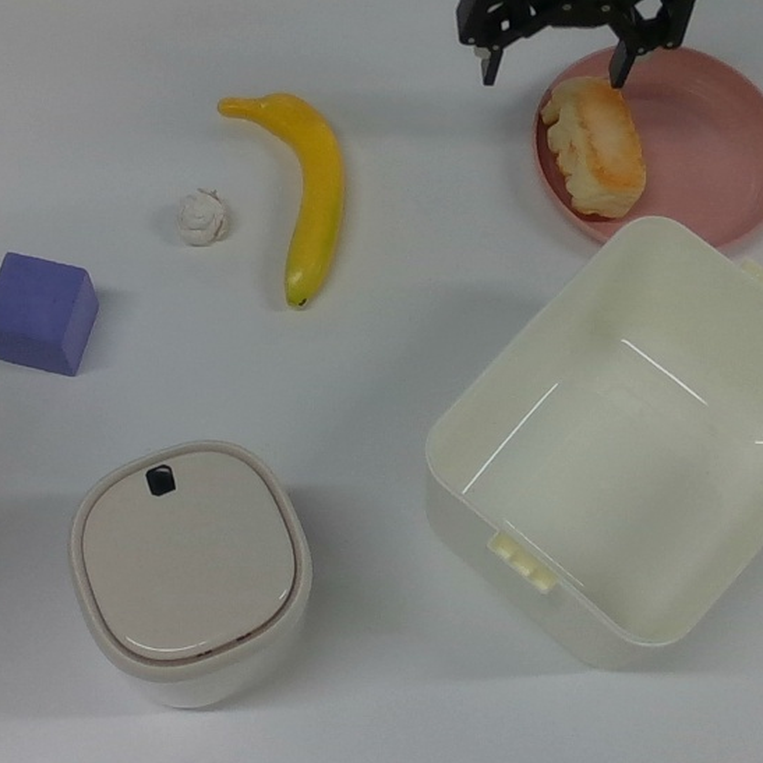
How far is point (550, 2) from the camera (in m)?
0.807
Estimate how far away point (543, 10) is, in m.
0.809
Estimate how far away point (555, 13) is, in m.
0.806
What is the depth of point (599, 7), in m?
0.803
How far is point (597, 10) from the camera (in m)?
0.815
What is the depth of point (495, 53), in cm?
85.1
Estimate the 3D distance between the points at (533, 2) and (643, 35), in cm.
8.6
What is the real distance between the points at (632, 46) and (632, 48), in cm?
0.1
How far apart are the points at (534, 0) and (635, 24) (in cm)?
7.3
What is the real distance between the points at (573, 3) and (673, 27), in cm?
8.0
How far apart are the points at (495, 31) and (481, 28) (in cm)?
1.4
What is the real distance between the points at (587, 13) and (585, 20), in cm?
0.6
